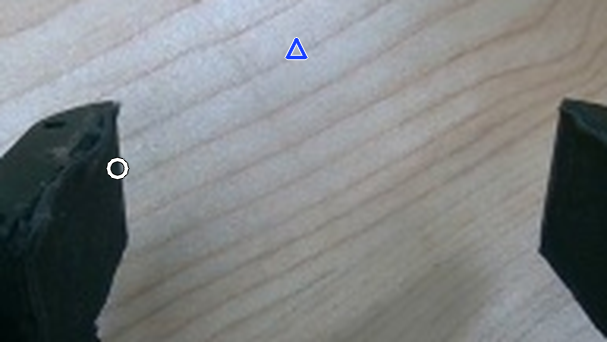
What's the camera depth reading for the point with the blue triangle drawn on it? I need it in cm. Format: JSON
{"result_cm": 12.7}

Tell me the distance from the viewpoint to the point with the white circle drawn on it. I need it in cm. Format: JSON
{"result_cm": 9.5}

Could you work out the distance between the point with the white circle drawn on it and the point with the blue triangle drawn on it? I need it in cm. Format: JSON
{"result_cm": 4.6}

